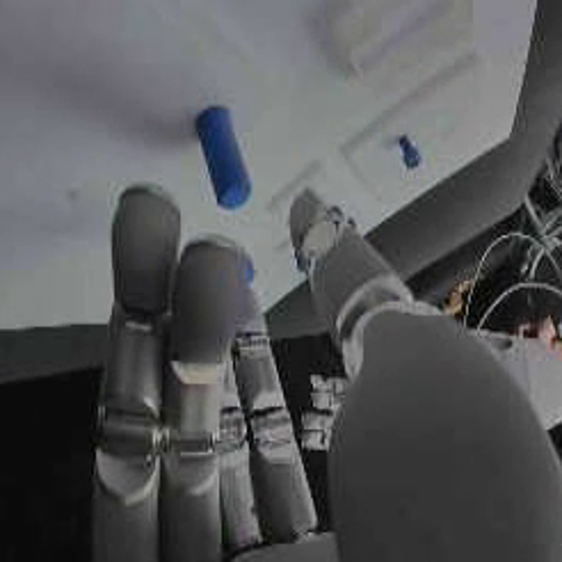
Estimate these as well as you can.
How far from point <512, 60> is point <209, 188>? (Unit: inches) Leave out the unit.
Answer:
9
How far from point <549, 368> is point <464, 259>? (Unit: inches) Leave out the unit.
Answer:
43
How far from point <250, 163> is point <108, 74>? (Unit: inches) Leave out the unit.
Answer:
4
Would you say point <250, 163> is behind point <464, 259>, depth-wise, from the camera's view?
Answer:
No.
